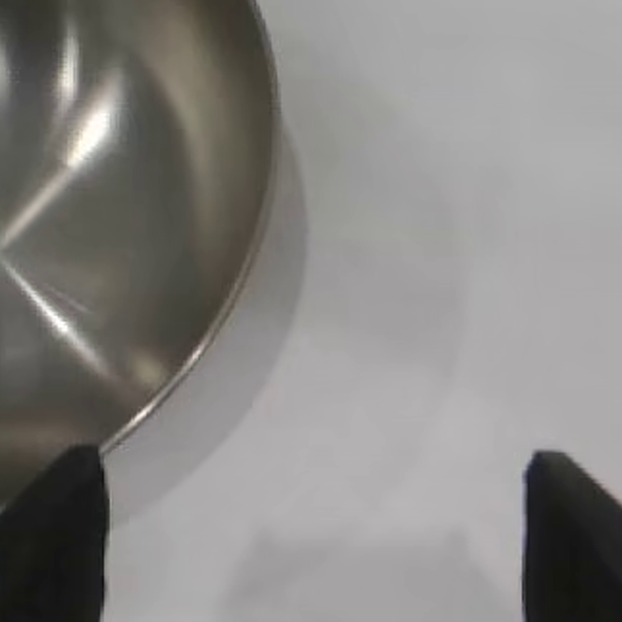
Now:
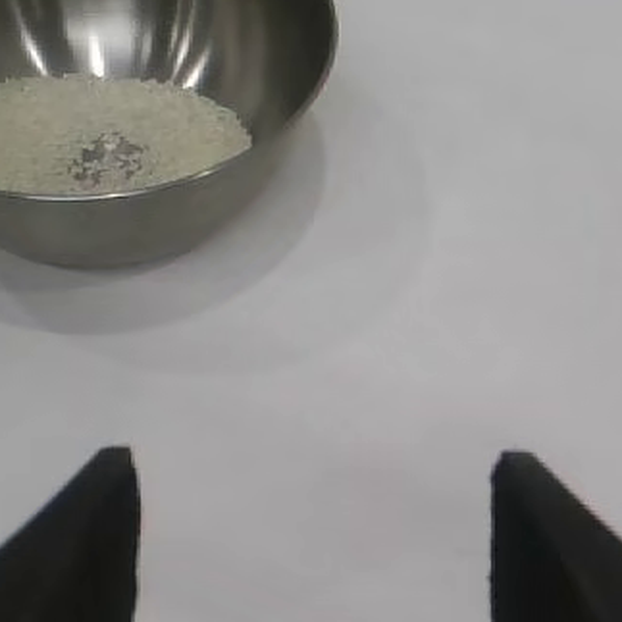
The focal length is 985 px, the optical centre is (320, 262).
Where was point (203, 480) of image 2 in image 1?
out of view
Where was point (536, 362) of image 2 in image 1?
hidden
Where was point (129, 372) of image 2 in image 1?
out of view
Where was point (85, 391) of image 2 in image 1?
out of view
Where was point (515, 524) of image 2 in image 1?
on the gripper
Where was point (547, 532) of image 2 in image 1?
on the gripper
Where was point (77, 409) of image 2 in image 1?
out of view
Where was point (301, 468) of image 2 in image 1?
out of view
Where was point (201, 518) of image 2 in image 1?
out of view
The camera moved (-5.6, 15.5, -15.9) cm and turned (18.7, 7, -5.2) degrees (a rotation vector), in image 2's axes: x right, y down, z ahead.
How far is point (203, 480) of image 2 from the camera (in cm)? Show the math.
In image 1: out of view, so can't triangulate
Estimated depth ≈ 37.4 cm
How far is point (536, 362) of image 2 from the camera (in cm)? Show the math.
In image 1: hidden, so can't triangulate
Estimated depth ≈ 42.2 cm
